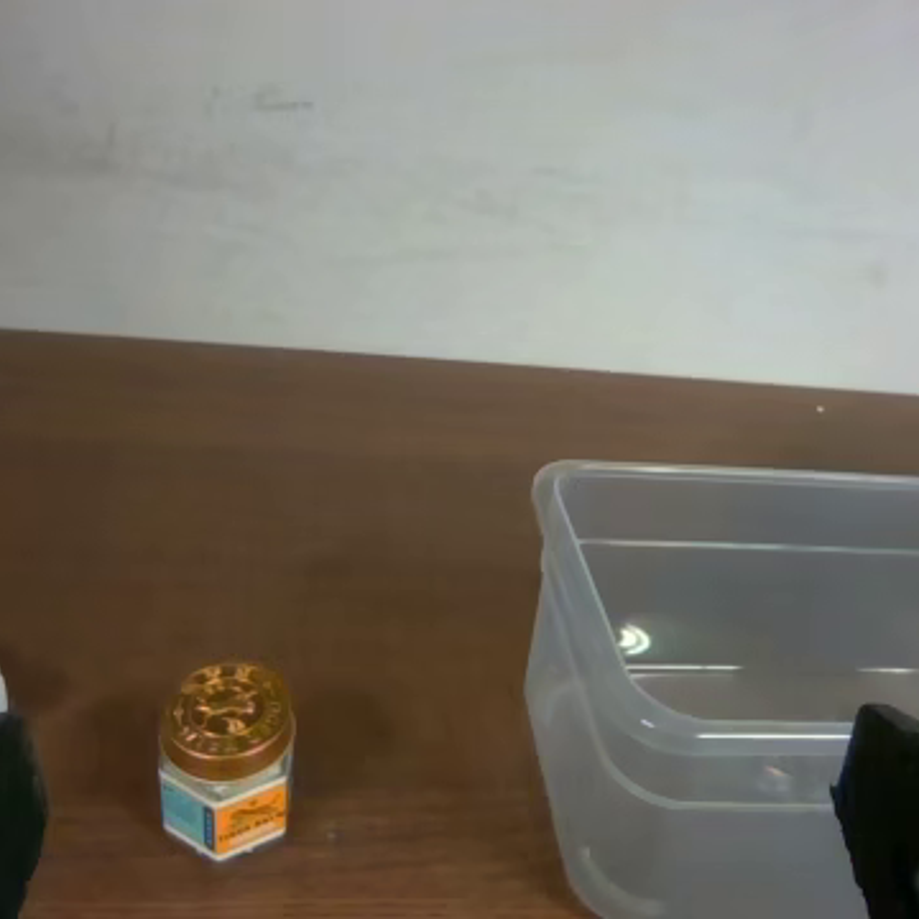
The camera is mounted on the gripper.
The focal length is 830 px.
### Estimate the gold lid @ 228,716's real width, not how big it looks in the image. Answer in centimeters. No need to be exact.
approx. 4cm

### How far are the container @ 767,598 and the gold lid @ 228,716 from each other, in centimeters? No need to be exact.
approx. 22cm

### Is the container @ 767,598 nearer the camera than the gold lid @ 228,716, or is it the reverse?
the gold lid

